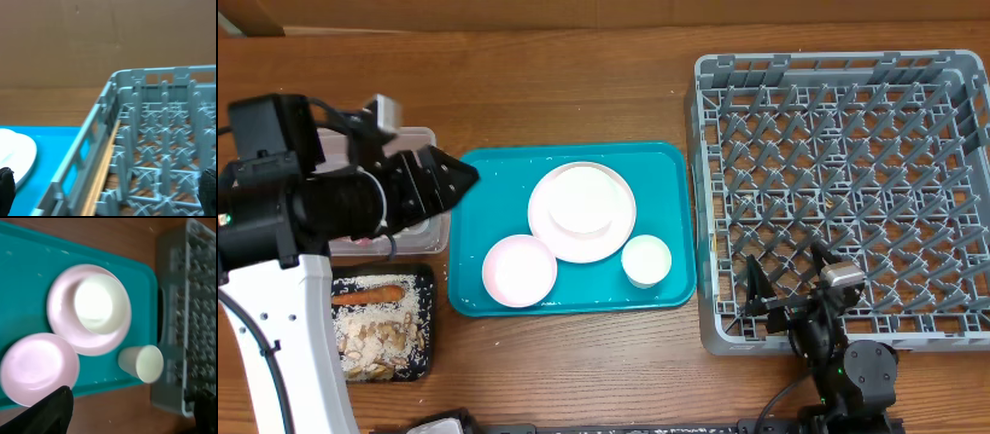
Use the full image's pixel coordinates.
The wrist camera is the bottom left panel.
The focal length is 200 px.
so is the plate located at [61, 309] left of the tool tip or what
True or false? True.
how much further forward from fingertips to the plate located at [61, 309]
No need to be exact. 28 cm.
